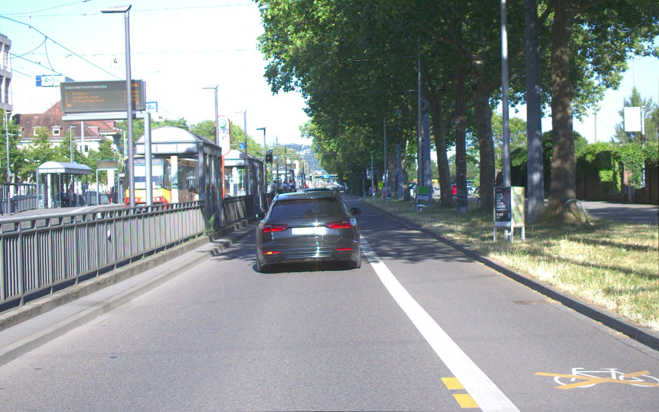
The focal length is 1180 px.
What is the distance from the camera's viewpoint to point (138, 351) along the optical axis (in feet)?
36.4

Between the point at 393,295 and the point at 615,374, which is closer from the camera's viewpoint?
the point at 615,374

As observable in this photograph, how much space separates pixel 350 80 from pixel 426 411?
56027 mm

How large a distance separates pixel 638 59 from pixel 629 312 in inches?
1904

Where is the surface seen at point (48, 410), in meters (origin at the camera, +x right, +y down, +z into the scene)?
(-1.92, 1.43, 8.11)

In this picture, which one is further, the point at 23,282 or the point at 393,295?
the point at 393,295

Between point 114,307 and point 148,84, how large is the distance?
9.53 m

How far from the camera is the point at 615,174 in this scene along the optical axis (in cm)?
6342

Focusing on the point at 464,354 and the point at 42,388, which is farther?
the point at 464,354

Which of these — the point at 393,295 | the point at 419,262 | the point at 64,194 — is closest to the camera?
the point at 393,295

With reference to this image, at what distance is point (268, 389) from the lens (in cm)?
890

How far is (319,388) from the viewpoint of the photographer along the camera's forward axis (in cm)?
903

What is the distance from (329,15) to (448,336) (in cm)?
3164

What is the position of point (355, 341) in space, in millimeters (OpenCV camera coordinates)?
(272, 1365, 11604)

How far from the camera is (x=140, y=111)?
23.6 meters

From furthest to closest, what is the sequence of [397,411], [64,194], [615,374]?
[64,194] → [615,374] → [397,411]

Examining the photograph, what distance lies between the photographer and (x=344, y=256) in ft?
65.4

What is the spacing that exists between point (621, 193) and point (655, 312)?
166ft

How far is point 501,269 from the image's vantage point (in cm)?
2015

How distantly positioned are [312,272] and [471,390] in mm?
12236

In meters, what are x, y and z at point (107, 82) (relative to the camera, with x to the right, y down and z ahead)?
(-4.37, -2.35, 23.38)

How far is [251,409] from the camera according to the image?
8143 mm

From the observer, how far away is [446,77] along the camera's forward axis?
60.2 metres
